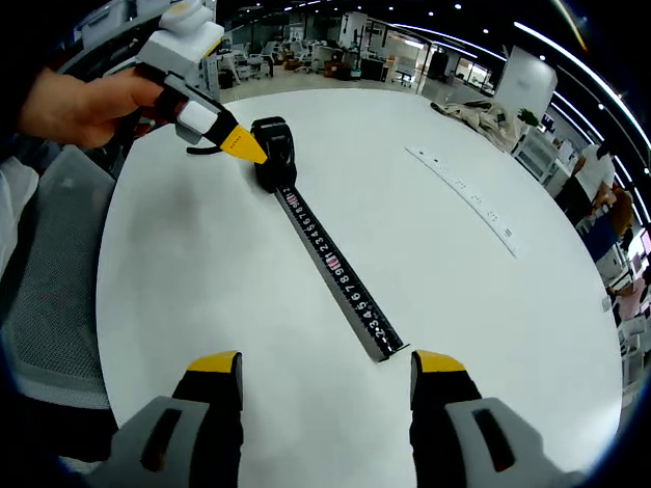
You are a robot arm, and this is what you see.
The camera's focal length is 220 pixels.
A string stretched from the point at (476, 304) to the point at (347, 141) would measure 0.35 m.
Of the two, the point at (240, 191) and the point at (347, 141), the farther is the point at (347, 141).
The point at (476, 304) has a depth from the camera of 0.21 m.
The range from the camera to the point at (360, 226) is 0.26 m.
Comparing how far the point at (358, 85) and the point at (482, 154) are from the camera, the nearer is the point at (482, 154).
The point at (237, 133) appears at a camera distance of 0.18 m.
